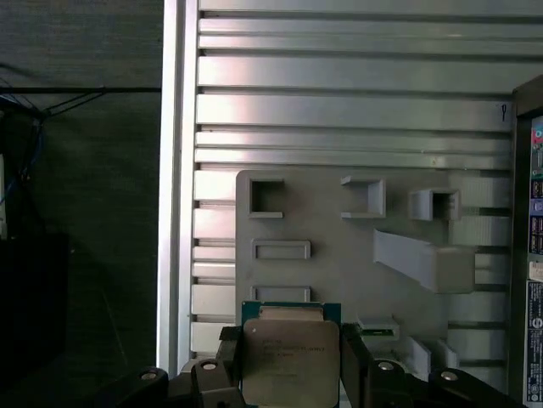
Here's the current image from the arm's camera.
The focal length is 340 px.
Distance between the cpu seen at column 288, row 355 and the grey parts fixture seen at column 340, row 254 please -> About 20.5 centimetres.
depth of the cpu seen at column 288, row 355 -> About 14.8 centimetres.
Find the distance between the grey parts fixture seen at column 340, row 254 and the camera. -> About 34.2 centimetres.
Find the distance between the spot at column 499, row 16 and the spot at column 176, row 393. -> About 44.0 centimetres.
